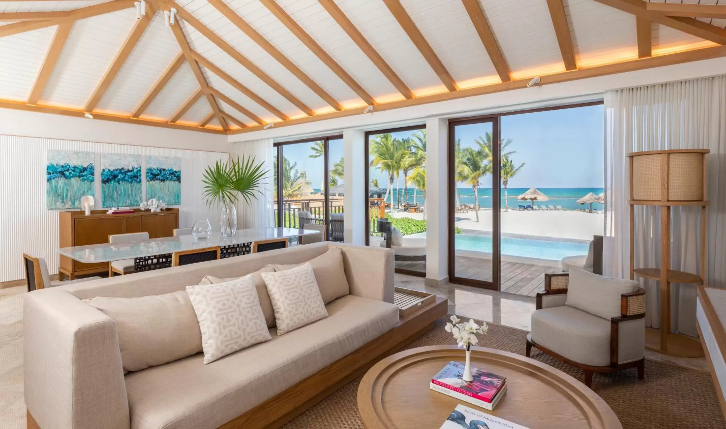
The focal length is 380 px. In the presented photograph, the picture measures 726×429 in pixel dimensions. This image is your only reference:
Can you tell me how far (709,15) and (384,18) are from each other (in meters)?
2.63

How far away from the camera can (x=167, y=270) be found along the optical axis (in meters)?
2.36

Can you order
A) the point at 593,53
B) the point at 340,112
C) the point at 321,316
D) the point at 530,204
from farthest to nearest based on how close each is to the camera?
the point at 340,112 → the point at 530,204 → the point at 593,53 → the point at 321,316

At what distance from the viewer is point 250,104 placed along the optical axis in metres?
6.46

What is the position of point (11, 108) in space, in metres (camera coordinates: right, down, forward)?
(-4.81, -1.45, 5.14)

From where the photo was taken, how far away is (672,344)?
3188 millimetres

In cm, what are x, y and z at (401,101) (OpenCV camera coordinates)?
(53, -156, 520)

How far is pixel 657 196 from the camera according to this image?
121 inches

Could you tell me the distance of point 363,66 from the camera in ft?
15.4

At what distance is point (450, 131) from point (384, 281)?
2929 millimetres

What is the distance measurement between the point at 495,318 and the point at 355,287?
1609 millimetres

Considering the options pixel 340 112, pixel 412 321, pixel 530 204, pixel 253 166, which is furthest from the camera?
pixel 253 166

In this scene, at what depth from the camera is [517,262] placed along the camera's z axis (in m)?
4.91

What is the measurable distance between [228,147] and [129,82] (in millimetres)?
2398

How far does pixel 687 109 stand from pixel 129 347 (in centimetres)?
464

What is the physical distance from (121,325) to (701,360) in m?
4.00

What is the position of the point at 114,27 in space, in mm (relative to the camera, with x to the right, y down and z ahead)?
(-2969, -2242, 4500)

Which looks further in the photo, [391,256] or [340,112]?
[340,112]

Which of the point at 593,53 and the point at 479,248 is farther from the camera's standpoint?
the point at 479,248

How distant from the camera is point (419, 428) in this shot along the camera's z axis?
154 centimetres

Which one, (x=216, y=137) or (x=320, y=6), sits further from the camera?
(x=216, y=137)

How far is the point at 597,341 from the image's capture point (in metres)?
2.46

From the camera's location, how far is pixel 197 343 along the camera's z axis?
204 centimetres
